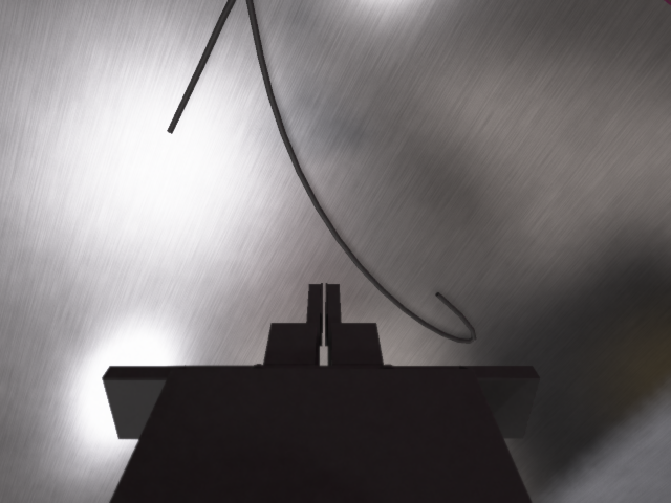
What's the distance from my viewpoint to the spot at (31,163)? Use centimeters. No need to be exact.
25 centimetres
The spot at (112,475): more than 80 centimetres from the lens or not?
no
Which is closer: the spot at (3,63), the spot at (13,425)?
the spot at (3,63)
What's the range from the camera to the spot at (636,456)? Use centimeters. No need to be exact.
41 centimetres
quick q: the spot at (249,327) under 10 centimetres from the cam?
no
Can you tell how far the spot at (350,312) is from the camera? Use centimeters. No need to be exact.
31 centimetres
